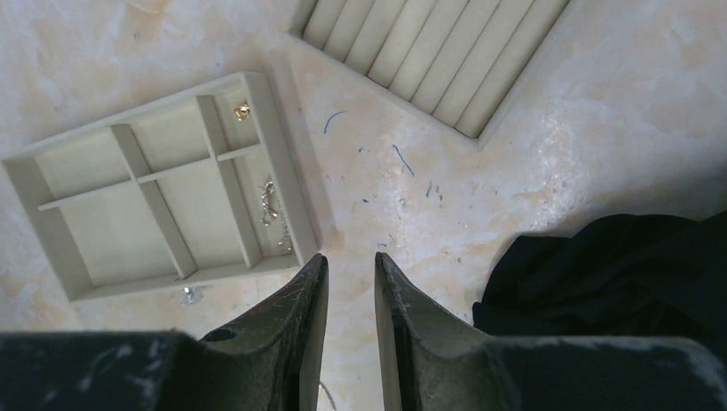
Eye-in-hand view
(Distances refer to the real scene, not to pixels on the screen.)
distance from the spot at (485,302) to the spot at (345,207) is roughly 11.6 cm
Looking through the camera, the spot at (30,279) is about 36.4 cm away.
In this image, the depth of the spot at (639,176) is roughly 22.3 cm.
The z-distance from the camera to the spot at (485,302) is 25.8 cm.
Along the camera's viewing axis, the spot at (345,207) is 27.0 cm out.
The nearer to the camera, of the spot at (25,235) and the spot at (526,271), is the spot at (526,271).
The spot at (304,343) lies at roughly 8.7 cm from the camera.
